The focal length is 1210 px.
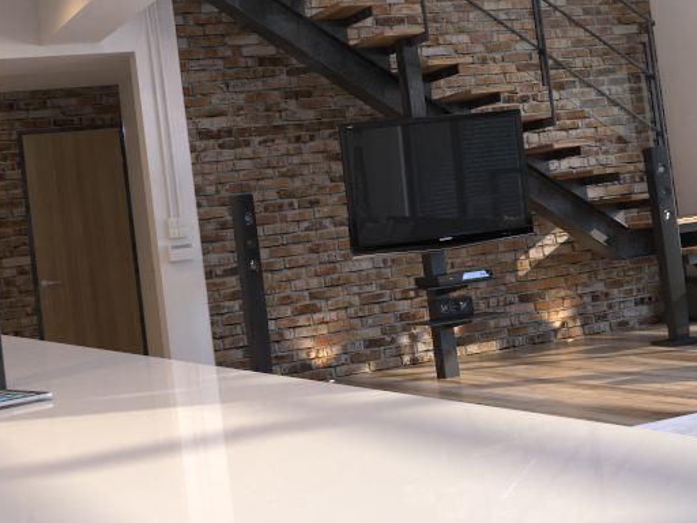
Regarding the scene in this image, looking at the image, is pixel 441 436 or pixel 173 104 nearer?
pixel 441 436

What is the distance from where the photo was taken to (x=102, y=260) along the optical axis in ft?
29.0

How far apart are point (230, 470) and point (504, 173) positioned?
20.1ft

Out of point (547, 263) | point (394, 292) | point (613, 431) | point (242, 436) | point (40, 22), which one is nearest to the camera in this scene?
point (613, 431)

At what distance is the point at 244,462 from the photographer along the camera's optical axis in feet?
4.09

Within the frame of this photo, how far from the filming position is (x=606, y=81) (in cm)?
755

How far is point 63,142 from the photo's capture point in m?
8.72

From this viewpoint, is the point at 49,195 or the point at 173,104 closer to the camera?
the point at 173,104

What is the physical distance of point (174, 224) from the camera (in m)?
7.25

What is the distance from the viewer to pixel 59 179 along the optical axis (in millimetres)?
8709

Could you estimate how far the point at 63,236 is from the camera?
8.71m

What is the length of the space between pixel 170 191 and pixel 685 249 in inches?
126

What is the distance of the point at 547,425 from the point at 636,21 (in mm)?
8086

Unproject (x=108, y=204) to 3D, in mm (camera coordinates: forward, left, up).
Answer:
(8867, 1787, 418)

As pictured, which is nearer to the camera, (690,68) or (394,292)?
(394,292)

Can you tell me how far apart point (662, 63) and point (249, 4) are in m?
3.41

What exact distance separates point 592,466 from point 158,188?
6.35 metres

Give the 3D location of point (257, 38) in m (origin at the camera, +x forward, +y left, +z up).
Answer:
(7.56, 0.57, 1.41)

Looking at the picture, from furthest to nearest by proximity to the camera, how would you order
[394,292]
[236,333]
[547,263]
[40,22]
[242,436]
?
1. [547,263]
2. [394,292]
3. [236,333]
4. [40,22]
5. [242,436]

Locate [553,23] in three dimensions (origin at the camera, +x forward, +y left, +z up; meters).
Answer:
(7.39, -1.23, 1.44)

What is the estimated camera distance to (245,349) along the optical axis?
7462mm

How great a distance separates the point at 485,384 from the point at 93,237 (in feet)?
11.3

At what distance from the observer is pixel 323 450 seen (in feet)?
4.17
